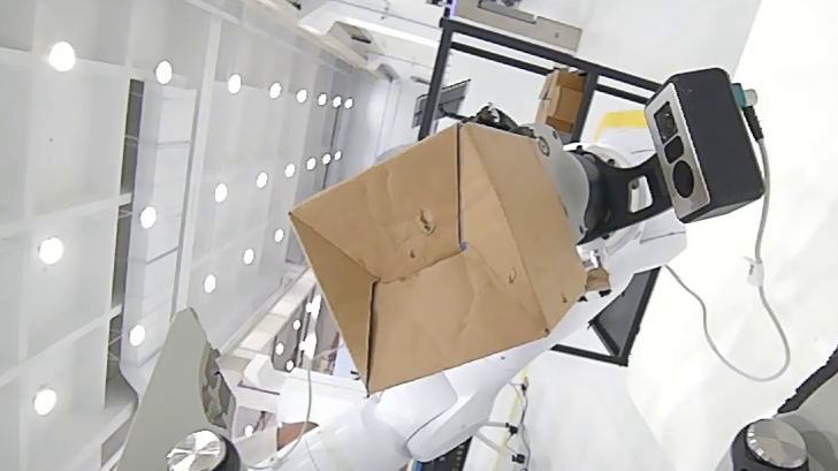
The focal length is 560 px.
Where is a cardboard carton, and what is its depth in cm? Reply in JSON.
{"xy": [443, 257], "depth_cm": 20.8}
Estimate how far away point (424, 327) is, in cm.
21.0
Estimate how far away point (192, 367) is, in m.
0.107
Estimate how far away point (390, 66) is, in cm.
599.9
